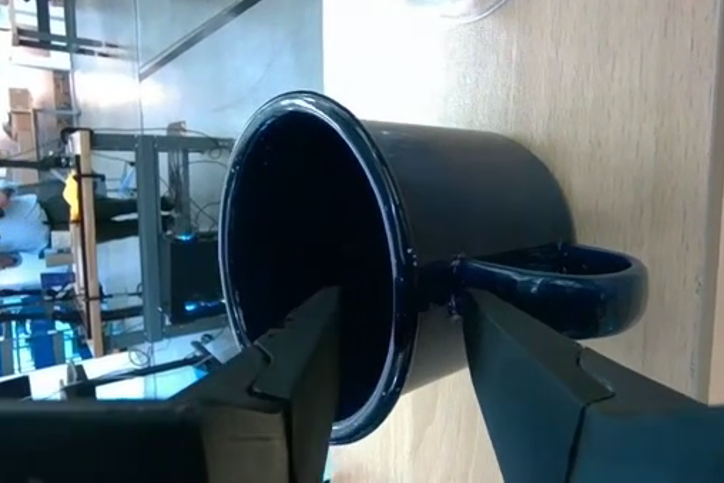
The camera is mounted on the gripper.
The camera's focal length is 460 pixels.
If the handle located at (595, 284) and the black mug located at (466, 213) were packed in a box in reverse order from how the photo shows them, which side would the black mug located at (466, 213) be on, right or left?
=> right
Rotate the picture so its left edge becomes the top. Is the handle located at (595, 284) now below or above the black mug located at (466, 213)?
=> below
